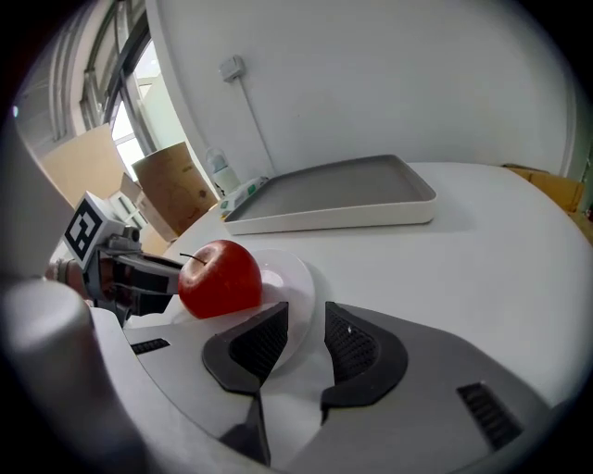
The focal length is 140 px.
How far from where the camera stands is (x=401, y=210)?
5.75 inches

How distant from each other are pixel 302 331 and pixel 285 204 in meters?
0.248

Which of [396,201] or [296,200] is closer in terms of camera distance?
[396,201]

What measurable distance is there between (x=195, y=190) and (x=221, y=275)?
33.18 inches

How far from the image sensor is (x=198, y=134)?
494 millimetres

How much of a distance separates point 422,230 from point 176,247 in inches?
25.20

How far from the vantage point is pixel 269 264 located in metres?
0.162

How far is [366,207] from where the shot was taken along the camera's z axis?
160mm

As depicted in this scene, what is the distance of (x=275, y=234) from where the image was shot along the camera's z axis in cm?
23.7

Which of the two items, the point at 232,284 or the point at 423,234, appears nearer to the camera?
the point at 232,284

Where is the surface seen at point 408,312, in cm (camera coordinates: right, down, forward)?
(8.7, 6.3, 8.9)

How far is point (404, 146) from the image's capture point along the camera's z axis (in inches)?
15.34

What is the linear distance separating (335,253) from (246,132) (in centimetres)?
61.7

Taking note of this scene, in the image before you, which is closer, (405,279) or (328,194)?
(405,279)

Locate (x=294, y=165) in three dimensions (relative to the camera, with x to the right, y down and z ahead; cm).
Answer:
(-2.8, -29.4, 54.8)

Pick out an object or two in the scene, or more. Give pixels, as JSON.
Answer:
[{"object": "table", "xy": [463, 249]}, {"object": "window", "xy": [111, 82]}]

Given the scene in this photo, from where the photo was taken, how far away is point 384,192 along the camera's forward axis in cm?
21.6

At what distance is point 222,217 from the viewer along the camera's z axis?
0.407m
